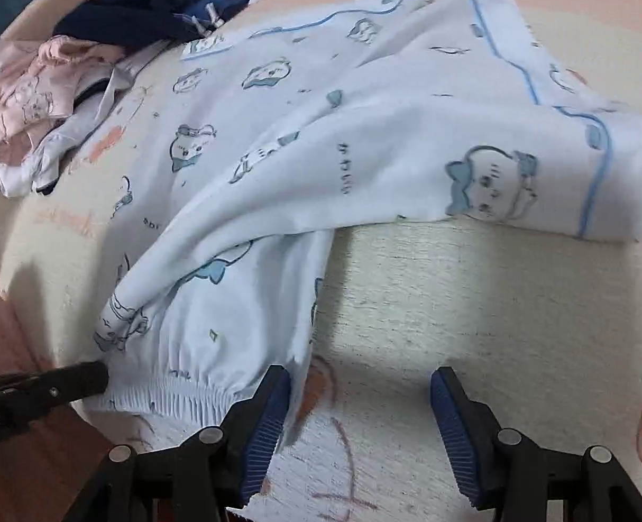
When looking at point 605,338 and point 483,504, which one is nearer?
point 483,504

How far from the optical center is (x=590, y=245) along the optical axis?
11.8 centimetres

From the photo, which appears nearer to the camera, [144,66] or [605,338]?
[605,338]

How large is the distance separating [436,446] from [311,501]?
62 millimetres

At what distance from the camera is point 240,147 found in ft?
0.65

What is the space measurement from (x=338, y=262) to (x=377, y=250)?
1.9 cm

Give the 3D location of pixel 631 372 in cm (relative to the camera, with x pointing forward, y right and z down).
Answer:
(9.2, 14.5, 4.9)

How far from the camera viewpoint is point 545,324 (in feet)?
0.38

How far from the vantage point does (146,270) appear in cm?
13.9

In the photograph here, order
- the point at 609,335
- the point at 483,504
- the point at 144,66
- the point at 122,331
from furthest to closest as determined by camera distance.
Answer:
the point at 144,66, the point at 122,331, the point at 609,335, the point at 483,504

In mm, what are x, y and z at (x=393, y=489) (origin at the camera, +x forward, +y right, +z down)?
(109, 28, 95)

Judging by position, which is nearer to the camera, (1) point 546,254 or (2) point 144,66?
(1) point 546,254

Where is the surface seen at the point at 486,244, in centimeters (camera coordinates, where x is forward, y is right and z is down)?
(13.5, 7.5, -0.9)

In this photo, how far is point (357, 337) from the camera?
0.14m

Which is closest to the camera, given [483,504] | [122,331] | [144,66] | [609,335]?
[483,504]

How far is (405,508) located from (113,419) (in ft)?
0.57

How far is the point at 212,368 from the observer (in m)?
0.13

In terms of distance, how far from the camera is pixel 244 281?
0.13 m

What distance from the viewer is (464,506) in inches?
3.80

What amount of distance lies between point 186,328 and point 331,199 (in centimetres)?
8.7

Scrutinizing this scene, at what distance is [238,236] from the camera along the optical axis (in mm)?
134

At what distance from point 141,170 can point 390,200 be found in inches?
8.03

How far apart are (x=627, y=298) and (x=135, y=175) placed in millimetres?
334
